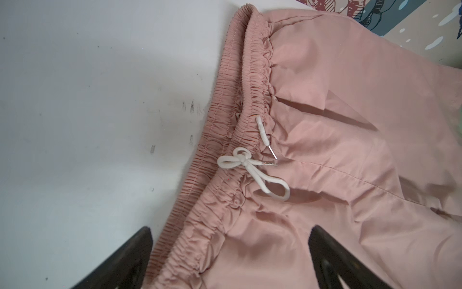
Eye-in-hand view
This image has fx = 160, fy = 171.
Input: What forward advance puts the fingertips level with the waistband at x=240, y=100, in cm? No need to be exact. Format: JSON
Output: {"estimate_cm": 13}
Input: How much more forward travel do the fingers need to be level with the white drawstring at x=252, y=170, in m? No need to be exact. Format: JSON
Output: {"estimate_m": 0.08}
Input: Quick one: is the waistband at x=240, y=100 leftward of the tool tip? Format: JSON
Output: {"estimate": false}
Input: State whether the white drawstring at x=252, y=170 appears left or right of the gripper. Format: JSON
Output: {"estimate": "right"}
